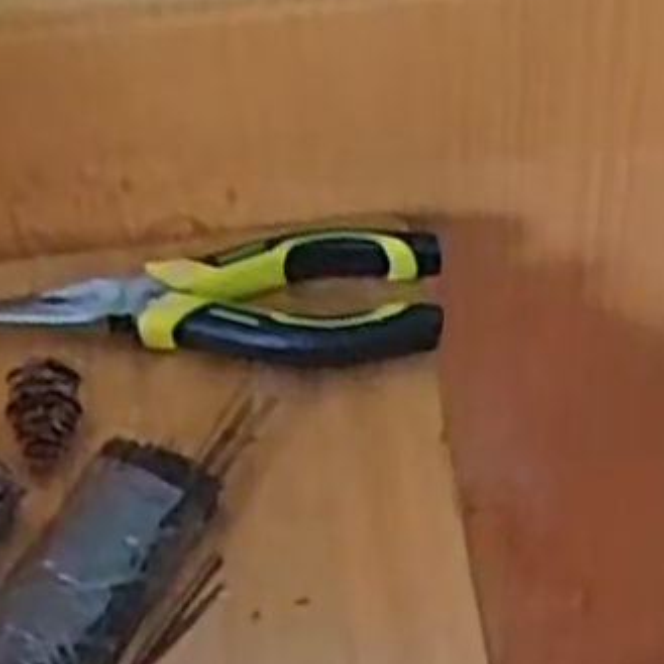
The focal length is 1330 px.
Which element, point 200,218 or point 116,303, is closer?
point 116,303

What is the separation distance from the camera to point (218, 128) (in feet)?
1.505

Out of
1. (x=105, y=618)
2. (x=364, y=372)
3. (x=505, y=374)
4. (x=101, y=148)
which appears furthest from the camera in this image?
(x=505, y=374)

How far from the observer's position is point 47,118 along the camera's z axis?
45.1cm

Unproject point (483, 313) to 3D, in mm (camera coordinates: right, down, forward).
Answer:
(59, -7, 524)

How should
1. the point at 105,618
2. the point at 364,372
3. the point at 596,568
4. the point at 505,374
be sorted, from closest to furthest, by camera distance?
the point at 105,618, the point at 364,372, the point at 505,374, the point at 596,568

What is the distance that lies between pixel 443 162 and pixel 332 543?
0.518ft

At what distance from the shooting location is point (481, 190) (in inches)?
18.91

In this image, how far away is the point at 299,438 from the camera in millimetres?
398

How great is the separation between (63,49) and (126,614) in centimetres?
18.8

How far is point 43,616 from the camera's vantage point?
1.104 ft

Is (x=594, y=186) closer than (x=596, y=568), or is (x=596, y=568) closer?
(x=594, y=186)

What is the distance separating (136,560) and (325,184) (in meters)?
0.174

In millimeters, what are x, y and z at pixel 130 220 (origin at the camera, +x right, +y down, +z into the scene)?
(-72, -39, 481)

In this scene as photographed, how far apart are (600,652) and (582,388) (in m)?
0.209

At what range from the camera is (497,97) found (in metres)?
0.454

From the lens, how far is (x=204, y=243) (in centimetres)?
48.8

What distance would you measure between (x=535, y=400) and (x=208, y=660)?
25.2 cm

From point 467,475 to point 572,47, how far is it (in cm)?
22.6

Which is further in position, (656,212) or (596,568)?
(596,568)

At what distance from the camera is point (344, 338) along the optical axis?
16.53 inches

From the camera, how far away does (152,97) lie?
0.449 m

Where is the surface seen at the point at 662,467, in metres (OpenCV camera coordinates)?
(0.148, 0.061, 0.598)
